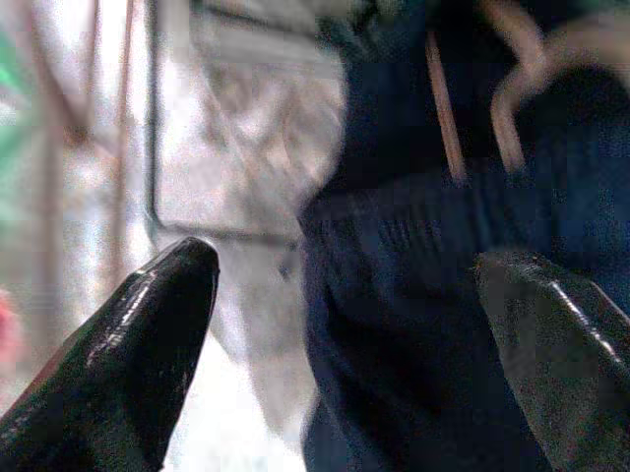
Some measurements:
The camera is separated from the spot at (602, 329) by 6.2 cm.
distance from the spot at (211, 181) to the spot at (602, 329) is roughly 88.1 cm
In the depth comparison of the spot at (521, 363) and the spot at (86, 235), the closer one is the spot at (521, 363).
